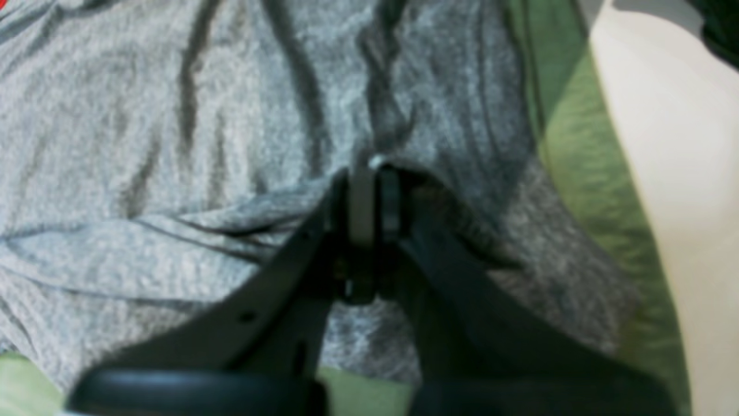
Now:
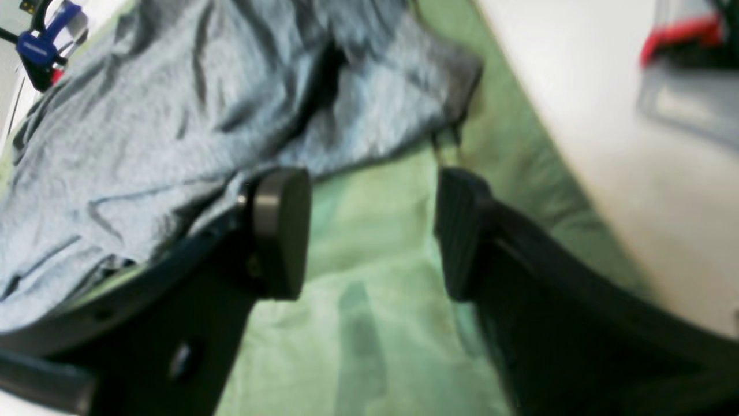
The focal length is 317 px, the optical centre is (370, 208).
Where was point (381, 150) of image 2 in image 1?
hidden
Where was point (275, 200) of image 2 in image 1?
moved
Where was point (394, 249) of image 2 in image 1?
out of view
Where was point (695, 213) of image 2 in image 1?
out of view
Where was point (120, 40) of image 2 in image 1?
out of view
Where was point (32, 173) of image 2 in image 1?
out of view
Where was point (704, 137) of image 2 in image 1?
out of view
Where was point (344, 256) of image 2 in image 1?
out of view
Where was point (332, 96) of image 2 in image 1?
hidden
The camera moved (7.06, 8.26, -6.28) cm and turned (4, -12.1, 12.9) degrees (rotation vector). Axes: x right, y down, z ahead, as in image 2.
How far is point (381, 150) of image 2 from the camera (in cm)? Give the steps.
Match in image 1: hidden, so can't triangulate
Depth ≈ 17.1 cm
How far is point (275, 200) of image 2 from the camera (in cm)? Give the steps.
Match in image 1: it moved, so can't triangulate
Depth ≈ 8.0 cm
